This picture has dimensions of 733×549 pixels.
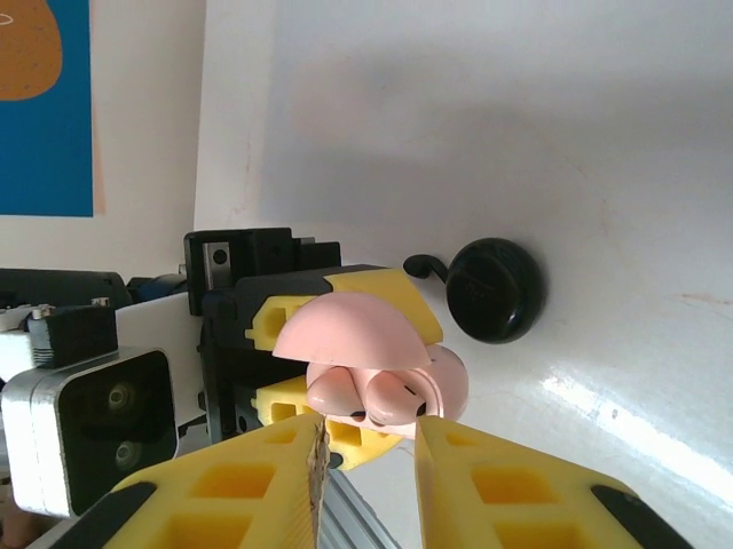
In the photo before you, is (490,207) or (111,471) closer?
(111,471)

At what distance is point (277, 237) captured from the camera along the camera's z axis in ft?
0.680

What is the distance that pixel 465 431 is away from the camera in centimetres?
8.1

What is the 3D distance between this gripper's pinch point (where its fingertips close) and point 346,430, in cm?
5.6

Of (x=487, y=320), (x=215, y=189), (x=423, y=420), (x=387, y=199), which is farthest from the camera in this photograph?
(x=215, y=189)

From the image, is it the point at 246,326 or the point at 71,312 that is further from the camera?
the point at 246,326

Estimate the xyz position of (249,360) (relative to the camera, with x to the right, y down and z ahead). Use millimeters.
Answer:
(-48, 38, 191)

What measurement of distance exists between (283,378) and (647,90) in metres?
0.175

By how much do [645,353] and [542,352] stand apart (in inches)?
1.70

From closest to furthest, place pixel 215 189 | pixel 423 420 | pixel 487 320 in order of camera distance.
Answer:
pixel 423 420
pixel 487 320
pixel 215 189

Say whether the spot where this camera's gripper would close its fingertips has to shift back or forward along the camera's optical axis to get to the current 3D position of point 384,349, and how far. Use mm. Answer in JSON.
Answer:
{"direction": "forward", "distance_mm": 22}

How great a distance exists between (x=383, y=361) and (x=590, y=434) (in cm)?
11.9

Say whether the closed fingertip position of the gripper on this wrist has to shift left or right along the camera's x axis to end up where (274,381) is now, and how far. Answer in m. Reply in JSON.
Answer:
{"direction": "left", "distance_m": 0.037}

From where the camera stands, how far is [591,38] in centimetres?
17.5

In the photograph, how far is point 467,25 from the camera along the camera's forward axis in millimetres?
226

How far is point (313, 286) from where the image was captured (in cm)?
15.1

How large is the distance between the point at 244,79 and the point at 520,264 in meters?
0.406

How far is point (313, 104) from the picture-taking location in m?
0.360

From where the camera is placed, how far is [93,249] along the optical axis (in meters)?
0.666

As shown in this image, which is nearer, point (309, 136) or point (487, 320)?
point (487, 320)

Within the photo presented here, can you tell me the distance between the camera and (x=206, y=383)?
0.194 meters

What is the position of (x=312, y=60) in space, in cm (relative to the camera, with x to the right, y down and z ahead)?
(-4.1, -17.1, 36.0)

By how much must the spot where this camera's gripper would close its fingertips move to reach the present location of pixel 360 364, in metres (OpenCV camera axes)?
(-0.002, -0.011, 0.021)

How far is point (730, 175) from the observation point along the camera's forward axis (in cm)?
14.1

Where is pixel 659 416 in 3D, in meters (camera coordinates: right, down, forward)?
(0.107, 0.052, 0.161)

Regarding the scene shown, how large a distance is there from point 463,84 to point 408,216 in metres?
0.079

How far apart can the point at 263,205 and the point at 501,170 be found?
29.0cm
